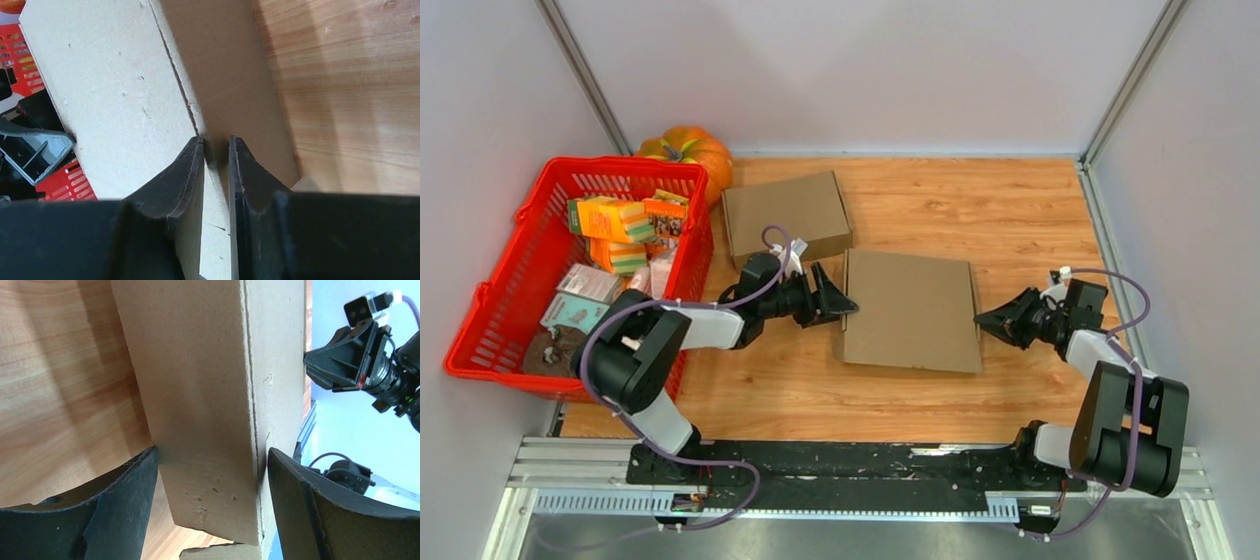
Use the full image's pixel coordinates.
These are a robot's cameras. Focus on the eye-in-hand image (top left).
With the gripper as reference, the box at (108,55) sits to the left.
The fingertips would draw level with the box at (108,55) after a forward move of 65 millimetres.
